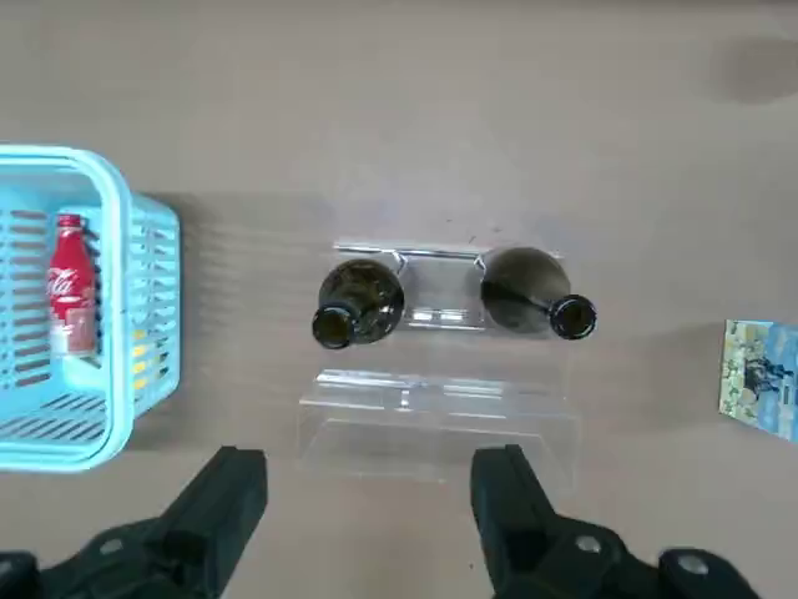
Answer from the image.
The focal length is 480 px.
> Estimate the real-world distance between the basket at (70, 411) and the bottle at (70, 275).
169 mm
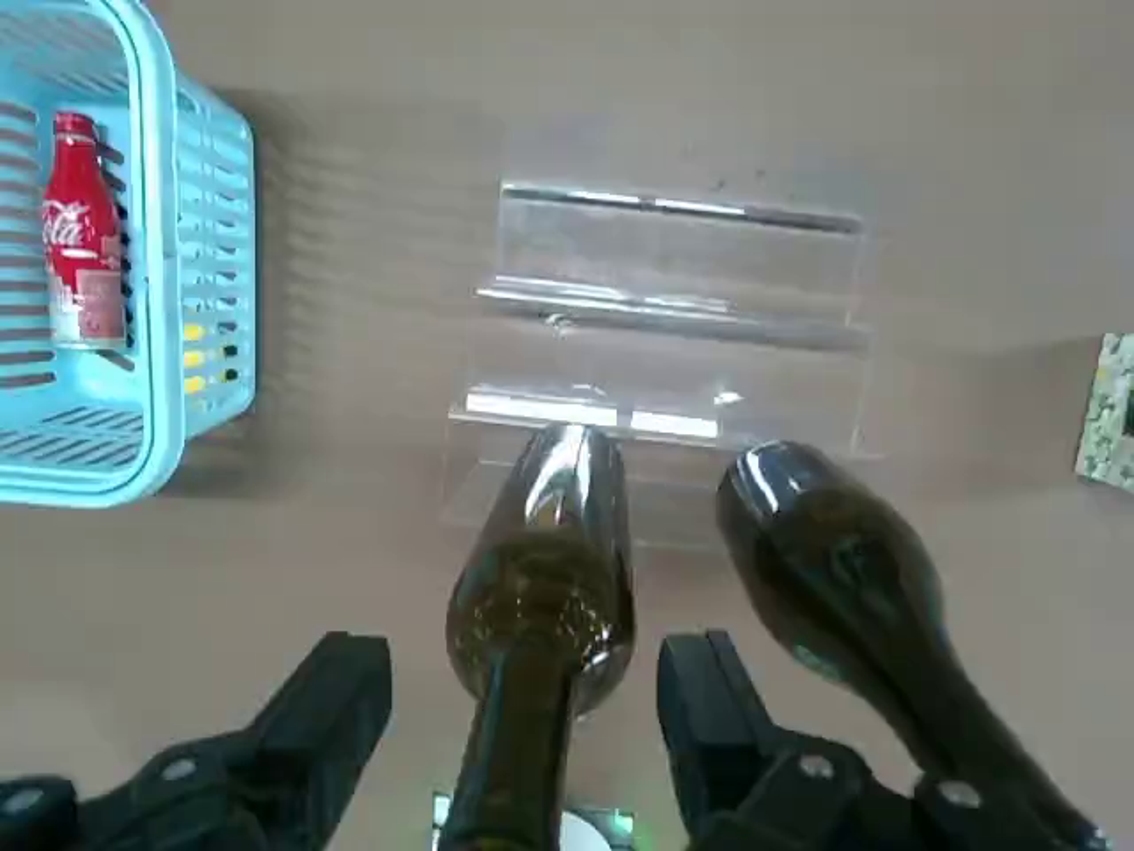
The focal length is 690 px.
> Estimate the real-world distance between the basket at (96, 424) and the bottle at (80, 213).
167 mm
